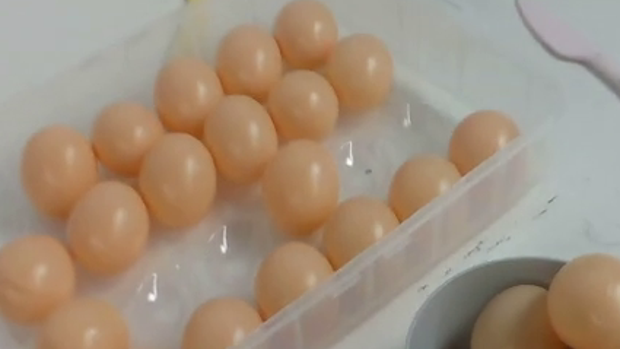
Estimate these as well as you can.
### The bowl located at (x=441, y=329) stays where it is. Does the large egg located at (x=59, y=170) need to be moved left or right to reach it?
Right.

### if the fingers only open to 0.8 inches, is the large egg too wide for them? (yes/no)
Yes.

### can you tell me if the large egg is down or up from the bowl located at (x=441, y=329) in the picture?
Up.

